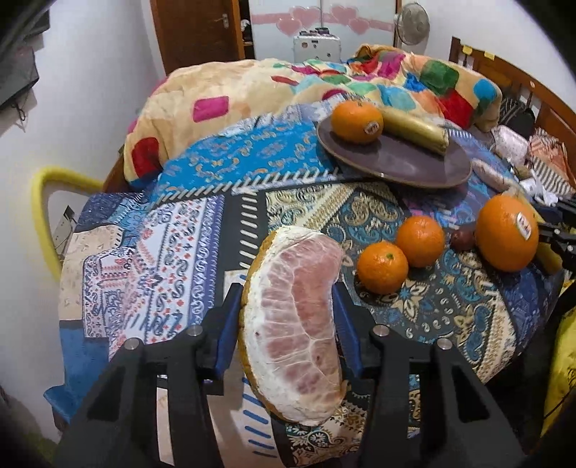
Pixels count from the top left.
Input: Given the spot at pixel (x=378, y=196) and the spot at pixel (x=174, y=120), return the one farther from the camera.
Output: The spot at pixel (x=174, y=120).
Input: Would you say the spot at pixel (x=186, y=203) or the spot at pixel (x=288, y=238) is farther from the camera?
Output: The spot at pixel (x=186, y=203).
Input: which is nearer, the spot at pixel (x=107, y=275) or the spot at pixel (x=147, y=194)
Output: The spot at pixel (x=107, y=275).
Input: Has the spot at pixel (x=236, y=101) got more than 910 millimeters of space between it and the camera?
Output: No.
